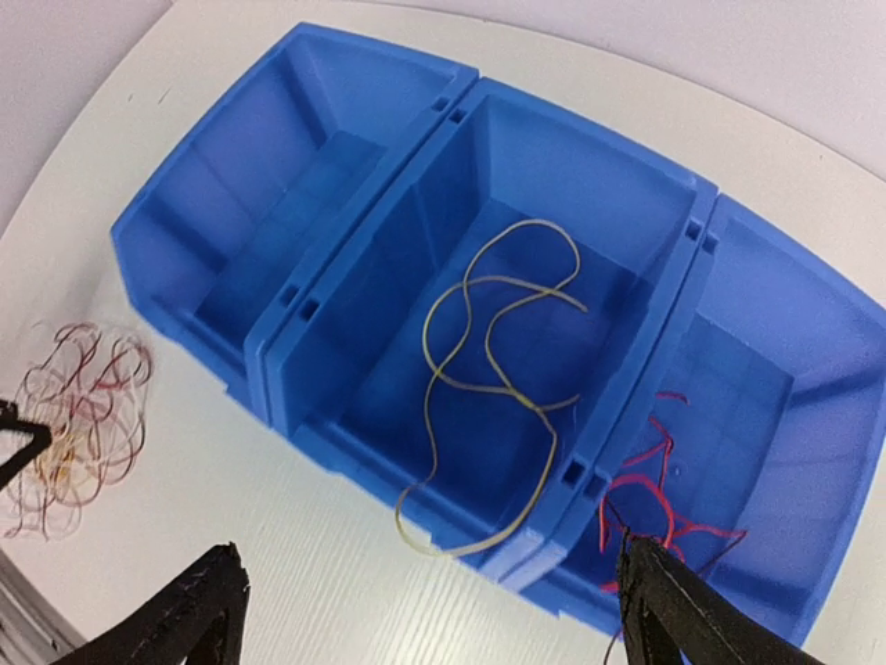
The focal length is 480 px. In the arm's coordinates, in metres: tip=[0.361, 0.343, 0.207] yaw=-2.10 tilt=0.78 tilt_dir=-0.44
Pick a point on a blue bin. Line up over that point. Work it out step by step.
Blue bin: at (251, 207)
Where the gripper would land: (458, 519)
Offset right in the picture ≈ -0.155 m
Offset up in the picture ≈ 0.226 m
Picture right, in the arm's axes = (cos(yaw), sin(yaw)) = (cos(-2.10), sin(-2.10)) = (-0.505, -0.863)
Picture up, in the arm's axes = (-sin(yaw), cos(yaw)) = (0.863, -0.505)
Move = offset right * picture right + offset up * picture up = -0.155 * (-0.505, -0.863) + 0.226 * (0.863, -0.505) = (0.273, 0.020) m
New position = tip + move = (0.361, 0.343) + (0.273, 0.020) = (0.634, 0.363) m
Distance to move = sqrt(0.273^2 + 0.020^2) = 0.274 m
Lined up before moving (within 0.02 m)? 0.274 >= 0.02, so no
